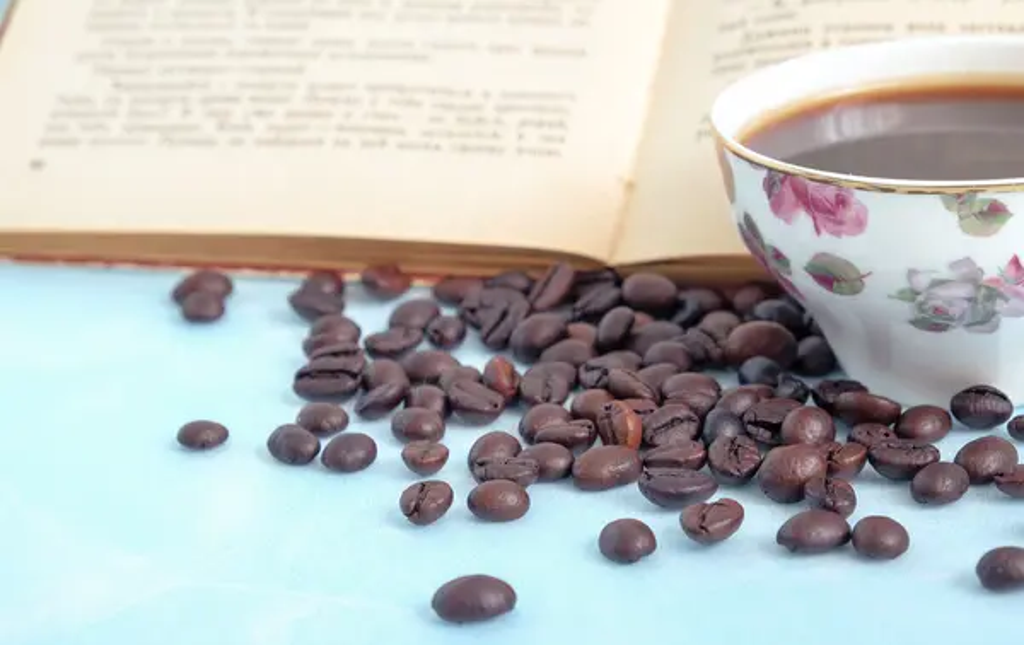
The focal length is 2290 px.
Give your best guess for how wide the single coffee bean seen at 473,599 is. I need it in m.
~0.006 metres
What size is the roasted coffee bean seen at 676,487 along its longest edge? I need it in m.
~0.012 metres
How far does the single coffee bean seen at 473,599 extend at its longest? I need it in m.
~0.012 metres
